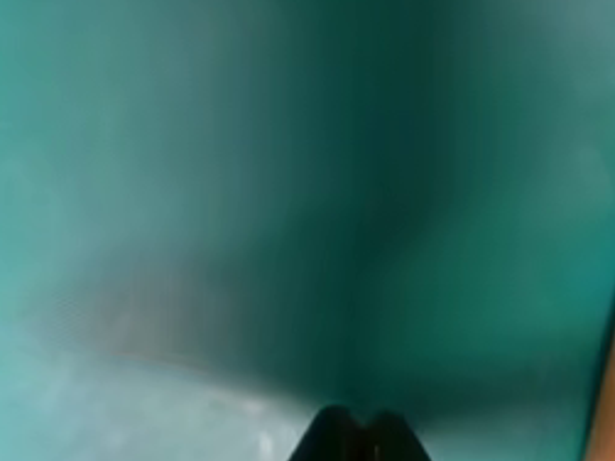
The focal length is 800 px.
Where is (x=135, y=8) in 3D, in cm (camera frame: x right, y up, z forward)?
(-1.9, 2.4, 8.7)

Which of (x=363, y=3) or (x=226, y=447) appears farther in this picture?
(x=226, y=447)

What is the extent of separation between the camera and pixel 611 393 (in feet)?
0.32

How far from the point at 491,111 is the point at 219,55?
3.1 centimetres

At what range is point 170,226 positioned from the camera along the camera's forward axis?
9.6 cm

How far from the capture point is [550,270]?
0.09m

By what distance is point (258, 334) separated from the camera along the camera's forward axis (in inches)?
3.91

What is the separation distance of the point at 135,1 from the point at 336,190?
3.1 cm

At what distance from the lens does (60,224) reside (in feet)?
0.32

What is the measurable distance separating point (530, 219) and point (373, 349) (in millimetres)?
25

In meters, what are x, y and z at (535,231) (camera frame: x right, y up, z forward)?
(0.027, 0.000, 0.092)

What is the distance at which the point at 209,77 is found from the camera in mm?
89

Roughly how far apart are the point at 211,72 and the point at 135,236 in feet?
0.07

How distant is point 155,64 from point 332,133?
0.02 metres

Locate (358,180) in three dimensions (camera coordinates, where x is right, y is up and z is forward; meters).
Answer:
(0.006, 0.006, 0.091)

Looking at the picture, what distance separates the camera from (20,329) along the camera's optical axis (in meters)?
0.10

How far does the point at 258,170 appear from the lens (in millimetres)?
92

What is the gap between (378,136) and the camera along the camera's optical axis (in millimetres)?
89

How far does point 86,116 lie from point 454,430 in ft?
0.19
